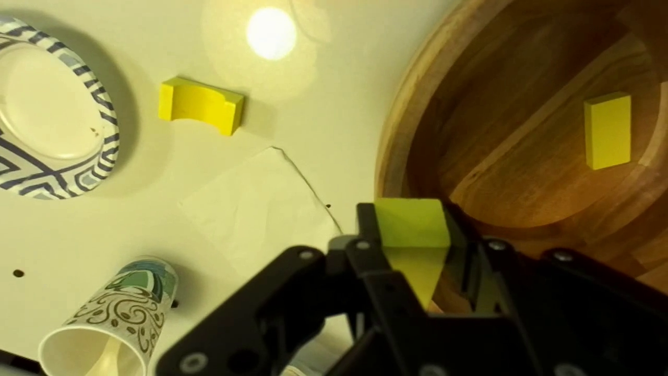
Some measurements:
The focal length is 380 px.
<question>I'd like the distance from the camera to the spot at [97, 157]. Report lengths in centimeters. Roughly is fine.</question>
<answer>33 cm</answer>
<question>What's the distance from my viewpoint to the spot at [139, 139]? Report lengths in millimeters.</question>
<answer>348 mm</answer>
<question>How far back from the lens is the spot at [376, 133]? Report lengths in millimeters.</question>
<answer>344 mm</answer>
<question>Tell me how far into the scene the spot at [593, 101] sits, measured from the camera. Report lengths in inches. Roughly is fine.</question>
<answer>12 in</answer>
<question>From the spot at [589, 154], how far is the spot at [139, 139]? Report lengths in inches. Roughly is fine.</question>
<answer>16 in</answer>
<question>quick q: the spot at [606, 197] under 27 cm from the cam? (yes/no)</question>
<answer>no</answer>
